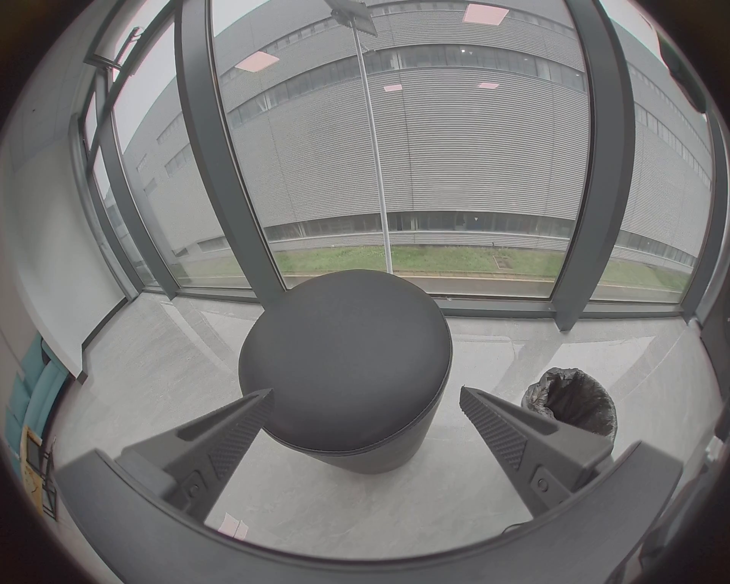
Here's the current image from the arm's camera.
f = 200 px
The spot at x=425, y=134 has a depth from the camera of 51.4 cm.
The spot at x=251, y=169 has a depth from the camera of 70.5 cm.
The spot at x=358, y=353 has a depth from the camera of 23.0 cm.
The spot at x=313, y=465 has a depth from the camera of 45.6 cm.
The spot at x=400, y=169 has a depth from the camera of 60.6 cm.
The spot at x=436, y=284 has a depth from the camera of 86.7 cm.
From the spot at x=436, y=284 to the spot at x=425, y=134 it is 60.5 cm.
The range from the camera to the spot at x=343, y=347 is 24.1 cm.
